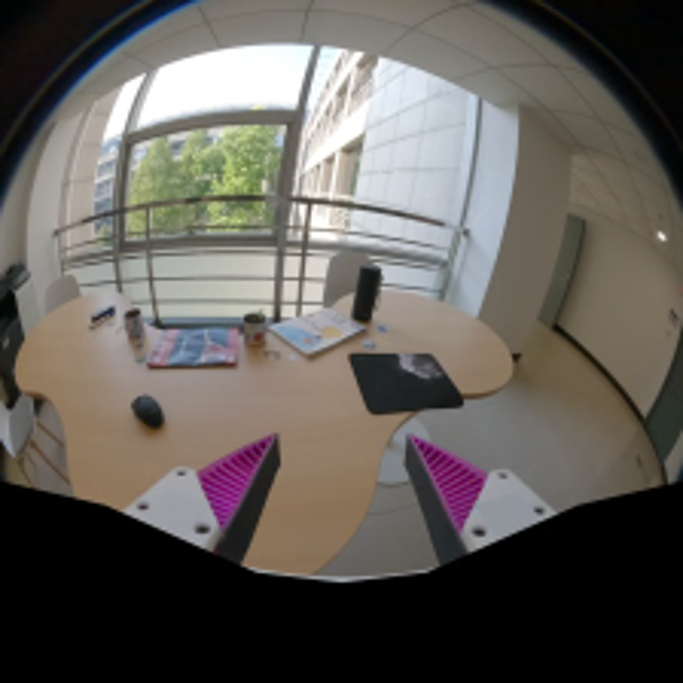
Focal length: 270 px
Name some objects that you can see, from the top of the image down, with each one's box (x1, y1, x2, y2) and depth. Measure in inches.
white chair: [323, 253, 372, 308], 65.5 in
black cylindrical speaker: [351, 265, 381, 323], 36.6 in
mug: [125, 308, 146, 345], 26.4 in
white open magazine: [268, 308, 366, 357], 35.0 in
mug: [244, 314, 268, 348], 28.8 in
pink and blue magazine: [146, 329, 238, 369], 27.3 in
black mouse pad: [351, 354, 463, 415], 28.3 in
black computer mouse: [131, 393, 165, 427], 17.6 in
white chair: [378, 415, 430, 485], 51.4 in

